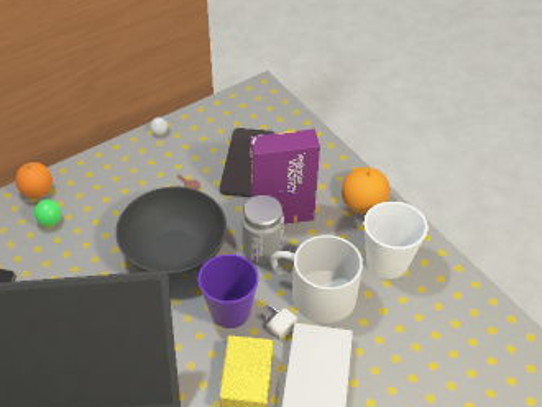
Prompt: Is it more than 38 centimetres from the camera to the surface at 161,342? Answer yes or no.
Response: Yes.

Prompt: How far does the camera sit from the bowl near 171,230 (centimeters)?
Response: About 113.5 centimetres.

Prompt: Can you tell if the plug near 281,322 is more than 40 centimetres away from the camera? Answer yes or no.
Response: Yes.

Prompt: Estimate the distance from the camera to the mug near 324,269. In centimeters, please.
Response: About 108.6 centimetres.

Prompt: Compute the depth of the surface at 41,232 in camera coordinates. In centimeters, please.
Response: About 113.6 centimetres.

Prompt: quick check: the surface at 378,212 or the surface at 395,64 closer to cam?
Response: The surface at 378,212.

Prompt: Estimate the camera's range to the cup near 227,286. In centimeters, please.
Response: About 104.4 centimetres.

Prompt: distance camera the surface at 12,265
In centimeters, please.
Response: About 109.2 centimetres.

